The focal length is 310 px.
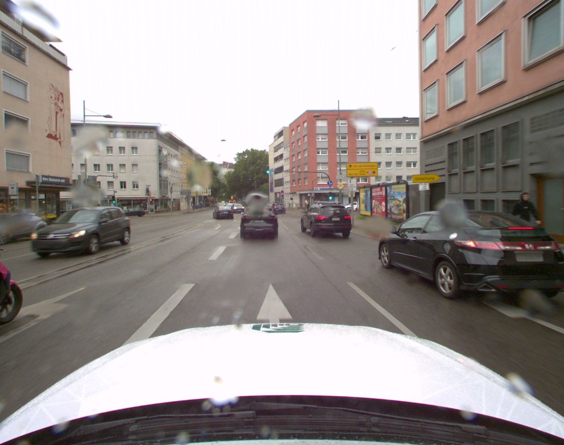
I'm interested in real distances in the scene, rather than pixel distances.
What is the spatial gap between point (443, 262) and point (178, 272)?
558cm

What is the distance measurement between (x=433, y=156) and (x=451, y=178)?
2.09 metres

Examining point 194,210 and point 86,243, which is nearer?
point 86,243

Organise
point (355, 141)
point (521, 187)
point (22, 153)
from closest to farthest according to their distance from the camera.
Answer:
point (521, 187), point (22, 153), point (355, 141)

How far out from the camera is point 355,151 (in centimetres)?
6070

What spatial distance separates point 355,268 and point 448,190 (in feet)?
34.5

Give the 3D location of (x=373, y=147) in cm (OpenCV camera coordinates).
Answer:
(1764, -1444, 6116)

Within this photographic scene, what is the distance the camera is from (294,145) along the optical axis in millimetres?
67878

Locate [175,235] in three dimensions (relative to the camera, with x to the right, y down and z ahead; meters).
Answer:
(-5.73, 0.68, 16.79)

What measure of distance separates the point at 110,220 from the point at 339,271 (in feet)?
29.6

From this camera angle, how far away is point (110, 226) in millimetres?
11649

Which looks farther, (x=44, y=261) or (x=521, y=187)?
(x=521, y=187)

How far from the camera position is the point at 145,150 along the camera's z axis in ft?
177

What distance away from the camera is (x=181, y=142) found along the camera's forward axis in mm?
69118

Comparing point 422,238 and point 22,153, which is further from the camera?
point 22,153

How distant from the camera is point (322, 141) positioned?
60.2 metres

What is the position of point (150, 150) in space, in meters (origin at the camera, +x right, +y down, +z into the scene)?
(-23.23, -12.51, 54.00)

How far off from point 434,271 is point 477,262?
3.88ft

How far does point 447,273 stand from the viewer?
533 cm

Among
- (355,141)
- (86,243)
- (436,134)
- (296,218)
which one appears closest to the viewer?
(86,243)

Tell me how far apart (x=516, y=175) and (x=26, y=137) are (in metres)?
31.5

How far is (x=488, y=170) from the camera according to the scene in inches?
511

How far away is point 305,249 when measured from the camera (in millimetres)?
11648
